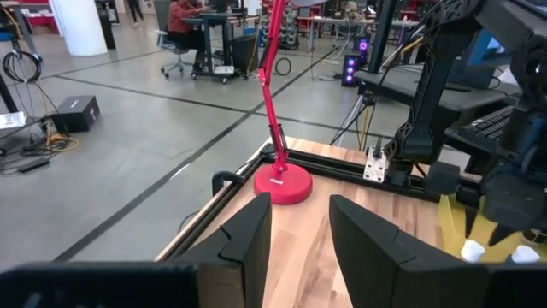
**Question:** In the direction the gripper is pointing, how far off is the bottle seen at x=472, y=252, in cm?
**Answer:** 24.9 cm more.

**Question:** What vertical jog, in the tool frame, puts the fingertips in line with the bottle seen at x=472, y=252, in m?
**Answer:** It's 0.227 m down in the gripper's frame.

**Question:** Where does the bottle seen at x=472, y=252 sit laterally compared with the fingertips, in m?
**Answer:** Around 0.290 m to the right.

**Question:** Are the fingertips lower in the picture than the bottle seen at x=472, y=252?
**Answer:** No.

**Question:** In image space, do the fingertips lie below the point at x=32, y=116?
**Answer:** Yes.

